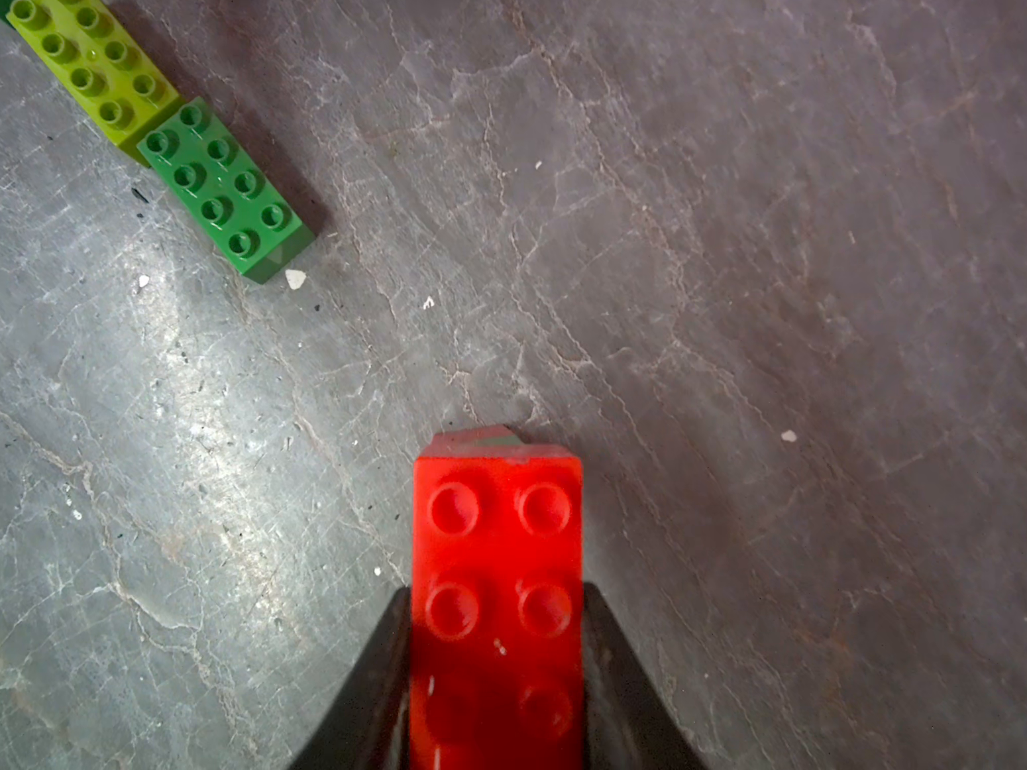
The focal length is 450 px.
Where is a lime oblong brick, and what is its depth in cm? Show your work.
Location: (63, 20)
Opposite edges: (69, 91), (132, 38)
Size in pixels = sqrt((132 - 69)**2 + (91 - 38)**2) = 82 px
Actual size ~ 3.1 cm
Depth = focal length * actual size / size in pixels = 450 * 3.1 / 82 = 17.0 cm
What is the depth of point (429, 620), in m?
0.08
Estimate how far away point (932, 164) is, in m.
0.23
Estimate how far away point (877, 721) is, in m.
0.21
